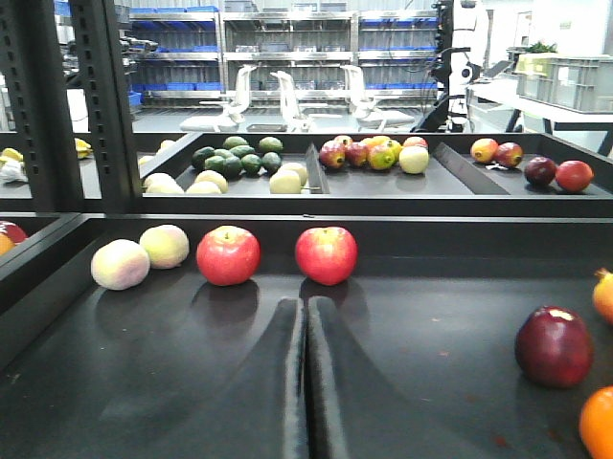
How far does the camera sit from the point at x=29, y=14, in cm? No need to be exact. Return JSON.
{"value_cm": 80}
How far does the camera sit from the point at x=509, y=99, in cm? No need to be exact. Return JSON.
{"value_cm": 249}
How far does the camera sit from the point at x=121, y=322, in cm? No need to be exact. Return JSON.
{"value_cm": 66}
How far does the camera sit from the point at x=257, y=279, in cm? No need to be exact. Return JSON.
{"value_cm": 78}
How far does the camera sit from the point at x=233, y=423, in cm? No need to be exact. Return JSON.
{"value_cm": 7}
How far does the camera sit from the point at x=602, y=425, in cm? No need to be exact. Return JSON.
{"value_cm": 41}
